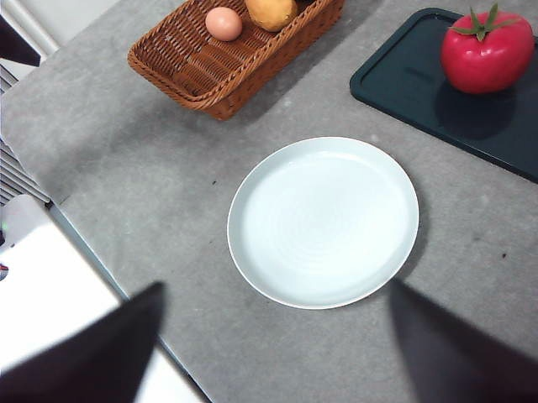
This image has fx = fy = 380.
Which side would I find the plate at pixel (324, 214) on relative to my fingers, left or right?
right
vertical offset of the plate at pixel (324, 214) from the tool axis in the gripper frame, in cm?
down by 7.9 cm
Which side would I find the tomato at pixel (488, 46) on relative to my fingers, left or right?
right
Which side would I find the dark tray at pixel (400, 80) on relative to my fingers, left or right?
right
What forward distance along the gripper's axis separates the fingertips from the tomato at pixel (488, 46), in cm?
27.2 cm
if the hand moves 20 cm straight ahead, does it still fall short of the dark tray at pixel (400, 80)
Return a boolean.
true
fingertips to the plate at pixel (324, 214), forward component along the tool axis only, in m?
0.246 m
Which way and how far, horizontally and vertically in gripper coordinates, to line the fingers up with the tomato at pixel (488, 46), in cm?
right by 19.5 cm, then up by 7.8 cm
